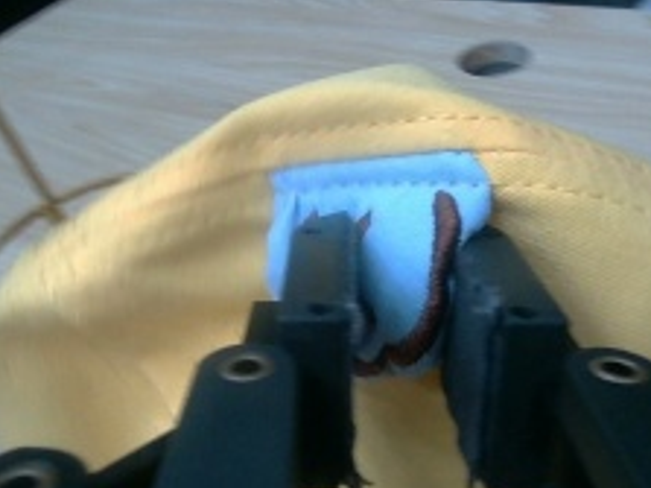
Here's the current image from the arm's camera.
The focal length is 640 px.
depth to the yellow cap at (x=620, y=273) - 11.7 cm.
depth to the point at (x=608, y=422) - 6.2 cm.
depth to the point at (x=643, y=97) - 37.4 cm.
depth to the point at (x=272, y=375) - 7.0 cm.
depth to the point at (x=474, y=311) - 8.3 cm.
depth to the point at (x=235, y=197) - 12.5 cm.
